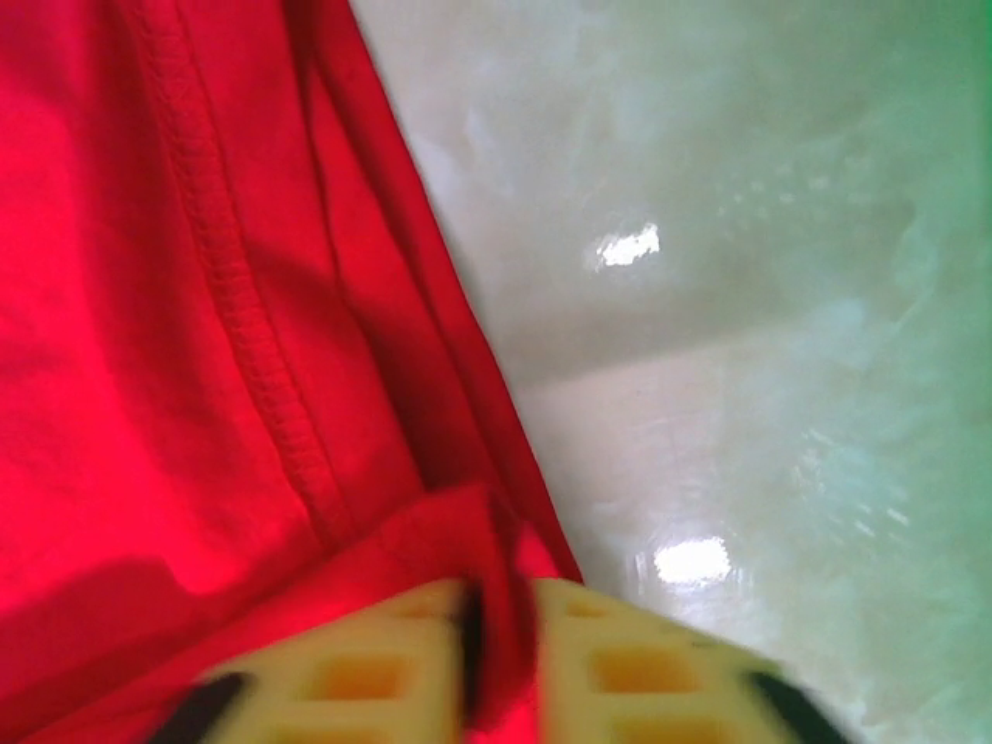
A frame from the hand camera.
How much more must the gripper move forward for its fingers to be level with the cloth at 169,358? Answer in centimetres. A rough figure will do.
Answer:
3 cm.
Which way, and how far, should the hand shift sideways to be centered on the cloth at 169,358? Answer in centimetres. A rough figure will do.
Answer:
Left 6 cm.
